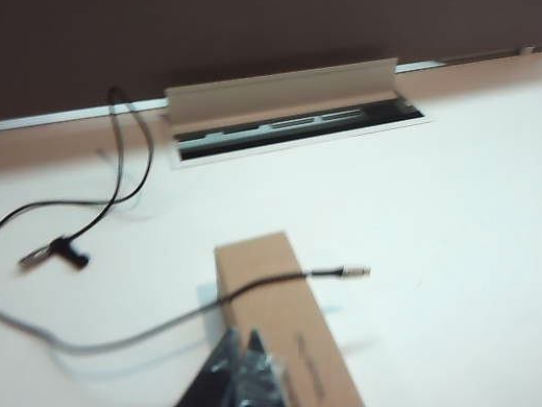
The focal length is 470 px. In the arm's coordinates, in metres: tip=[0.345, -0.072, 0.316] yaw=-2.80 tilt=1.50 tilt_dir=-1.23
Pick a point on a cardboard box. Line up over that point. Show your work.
Cardboard box: at (286, 322)
Going straight down, the gripper lands: below the image
Gap right in the image ≈ 0.005 m
Gap up in the image ≈ 0.173 m
Image right, in the arm's axes = (cos(yaw), sin(yaw)) = (cos(-2.80), sin(-2.80)) = (-0.942, -0.335)
Image up, in the arm's axes = (-sin(yaw), cos(yaw)) = (0.335, -0.942)
Move = gap right × image right + gap up × image up = 0.005 × (-0.942, -0.335) + 0.173 × (0.335, -0.942) = (0.053, -0.165) m
New position = tip + move = (0.345, -0.072) + (0.053, -0.165) = (0.398, -0.237) m
Length of the move = √(0.053² + (-0.165)²) = 0.173 m
Lined up already (within 0.02 m)? 0.173 ≥ 0.02, so no
